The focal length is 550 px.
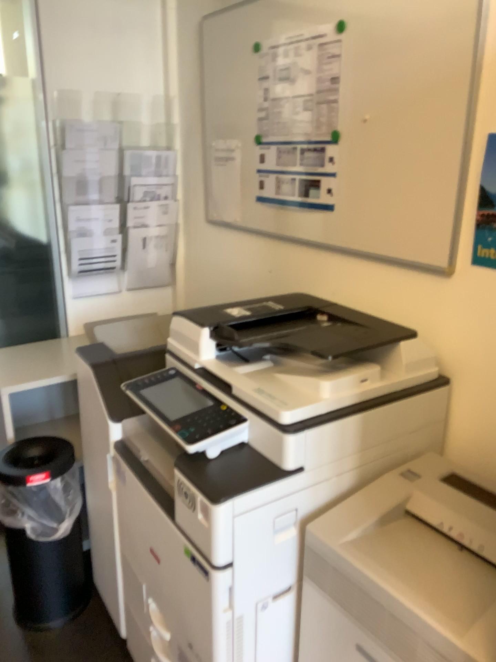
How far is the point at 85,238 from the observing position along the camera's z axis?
2.24 metres

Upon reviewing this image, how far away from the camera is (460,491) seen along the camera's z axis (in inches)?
47.0

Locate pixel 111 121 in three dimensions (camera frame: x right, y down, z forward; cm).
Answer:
(-55, -82, 221)

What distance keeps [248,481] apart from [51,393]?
4.94 feet

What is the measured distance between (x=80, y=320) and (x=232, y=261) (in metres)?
0.71

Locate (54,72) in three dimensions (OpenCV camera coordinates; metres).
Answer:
(-0.74, -0.96, 2.10)

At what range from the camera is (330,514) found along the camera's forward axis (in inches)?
44.9

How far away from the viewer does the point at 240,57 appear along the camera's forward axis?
1.92m

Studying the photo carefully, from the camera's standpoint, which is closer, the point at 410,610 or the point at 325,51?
the point at 410,610

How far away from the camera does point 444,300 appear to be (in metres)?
1.36

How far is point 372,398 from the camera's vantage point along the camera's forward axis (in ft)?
4.00

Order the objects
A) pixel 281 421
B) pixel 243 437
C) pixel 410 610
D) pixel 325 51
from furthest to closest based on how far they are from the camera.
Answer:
pixel 325 51, pixel 243 437, pixel 281 421, pixel 410 610

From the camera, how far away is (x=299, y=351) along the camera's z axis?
131cm

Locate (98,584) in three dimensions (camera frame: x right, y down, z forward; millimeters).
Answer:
(-531, 929, 1948)

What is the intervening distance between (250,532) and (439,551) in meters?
0.37

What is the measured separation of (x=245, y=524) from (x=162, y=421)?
51cm

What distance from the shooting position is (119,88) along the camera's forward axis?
2217 millimetres

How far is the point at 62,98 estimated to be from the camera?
213 centimetres

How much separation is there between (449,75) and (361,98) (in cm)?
29

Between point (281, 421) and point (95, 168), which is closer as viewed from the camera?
point (281, 421)

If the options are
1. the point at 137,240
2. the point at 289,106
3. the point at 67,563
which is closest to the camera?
the point at 289,106

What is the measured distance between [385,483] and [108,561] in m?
1.11
